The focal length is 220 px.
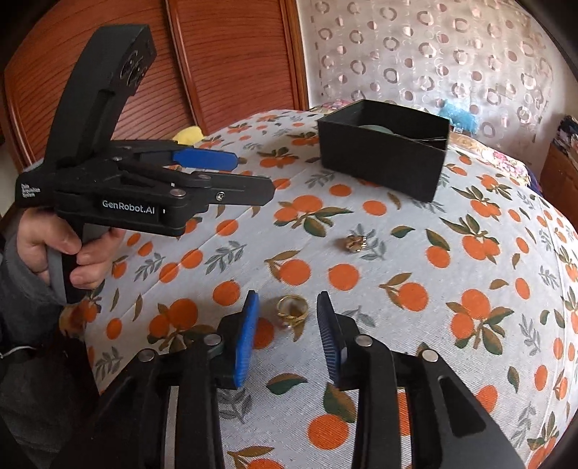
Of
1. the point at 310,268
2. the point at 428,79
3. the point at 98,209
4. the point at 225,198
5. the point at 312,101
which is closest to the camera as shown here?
the point at 98,209

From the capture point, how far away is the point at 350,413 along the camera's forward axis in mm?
88

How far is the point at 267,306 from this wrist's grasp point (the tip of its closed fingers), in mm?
17

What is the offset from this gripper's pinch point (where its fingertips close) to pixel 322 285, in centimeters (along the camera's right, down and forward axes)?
(2.2, -0.9, 1.3)

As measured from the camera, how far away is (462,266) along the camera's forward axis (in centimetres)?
13.0

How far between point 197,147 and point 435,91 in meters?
1.987

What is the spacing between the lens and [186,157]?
0.553 ft

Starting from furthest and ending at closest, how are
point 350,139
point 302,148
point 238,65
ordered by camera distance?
point 238,65 > point 302,148 > point 350,139

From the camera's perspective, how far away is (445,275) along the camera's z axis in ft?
0.425

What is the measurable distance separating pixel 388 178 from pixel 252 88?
41.67 inches

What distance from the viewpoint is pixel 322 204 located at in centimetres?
19.5

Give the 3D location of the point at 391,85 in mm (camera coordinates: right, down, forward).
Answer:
(910, -1399, 1437)

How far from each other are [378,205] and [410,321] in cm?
10.8

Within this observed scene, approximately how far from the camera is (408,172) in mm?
171

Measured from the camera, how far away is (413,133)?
9.14 inches

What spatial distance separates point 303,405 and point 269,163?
0.249 meters

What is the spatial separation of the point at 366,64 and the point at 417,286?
85.34 inches

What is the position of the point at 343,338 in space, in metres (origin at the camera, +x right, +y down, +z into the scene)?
(0.021, 0.037, 0.080)

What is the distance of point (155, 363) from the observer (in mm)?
61

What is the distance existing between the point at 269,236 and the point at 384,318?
0.349ft

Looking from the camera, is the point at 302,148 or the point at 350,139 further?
the point at 302,148

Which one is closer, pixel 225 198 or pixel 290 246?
pixel 225 198

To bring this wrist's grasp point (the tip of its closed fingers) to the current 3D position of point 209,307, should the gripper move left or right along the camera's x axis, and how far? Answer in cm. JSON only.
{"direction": "left", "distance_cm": 5.5}

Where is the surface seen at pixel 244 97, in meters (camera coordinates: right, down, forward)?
(-0.213, -0.720, 0.915)

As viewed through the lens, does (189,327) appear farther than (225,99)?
No

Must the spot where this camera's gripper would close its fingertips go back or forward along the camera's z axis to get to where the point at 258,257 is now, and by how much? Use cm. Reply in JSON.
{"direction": "forward", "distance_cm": 3.6}

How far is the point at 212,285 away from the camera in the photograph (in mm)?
154
